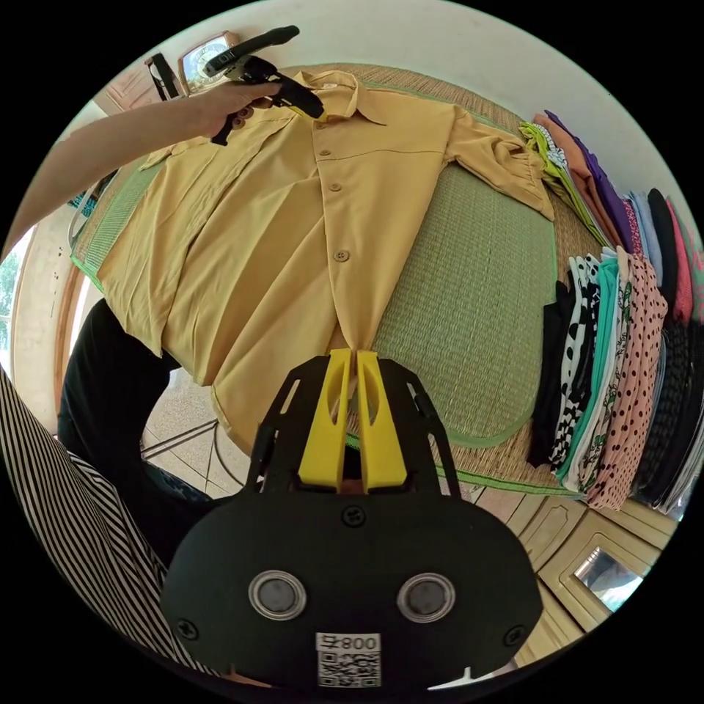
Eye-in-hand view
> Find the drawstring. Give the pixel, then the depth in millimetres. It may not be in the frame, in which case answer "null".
null
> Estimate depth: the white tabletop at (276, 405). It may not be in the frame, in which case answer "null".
null
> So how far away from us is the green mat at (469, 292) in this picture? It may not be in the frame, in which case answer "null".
177 mm.
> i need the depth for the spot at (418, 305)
177 mm.
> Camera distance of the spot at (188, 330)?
176 mm.
